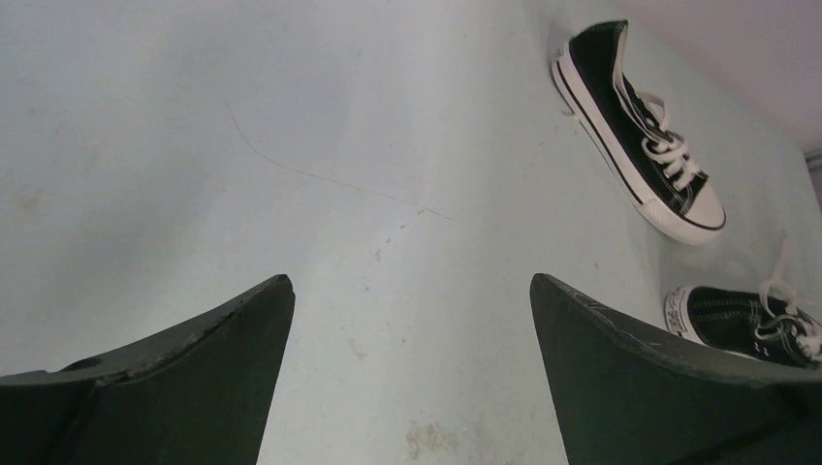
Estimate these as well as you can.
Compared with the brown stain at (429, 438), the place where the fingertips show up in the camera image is higher.
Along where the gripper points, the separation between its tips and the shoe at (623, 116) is 25.4 centimetres.
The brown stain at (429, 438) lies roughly 14.1 centimetres from the fingertips.
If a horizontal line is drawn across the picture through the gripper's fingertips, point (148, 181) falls above it.
